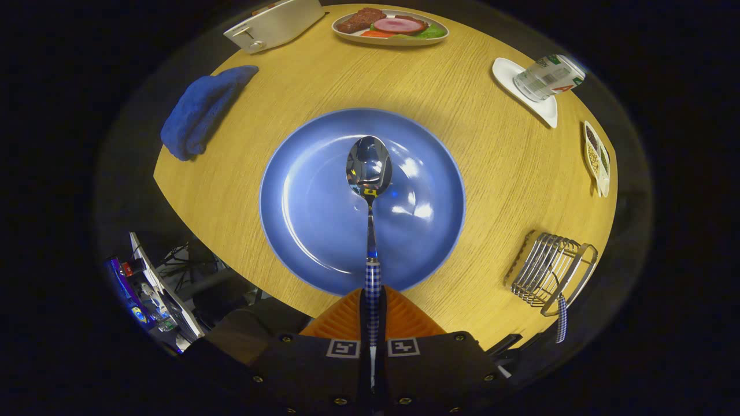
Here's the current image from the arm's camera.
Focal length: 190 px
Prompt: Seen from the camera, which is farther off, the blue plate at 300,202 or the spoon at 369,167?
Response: the blue plate

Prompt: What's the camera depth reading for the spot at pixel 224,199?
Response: ~20.6 cm

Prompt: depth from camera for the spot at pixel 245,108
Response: ~19.4 cm

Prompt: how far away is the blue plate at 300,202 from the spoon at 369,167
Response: ~9.2 cm

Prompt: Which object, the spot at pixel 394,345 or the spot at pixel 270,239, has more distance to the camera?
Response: the spot at pixel 270,239

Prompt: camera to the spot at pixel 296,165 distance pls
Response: ~18.3 cm

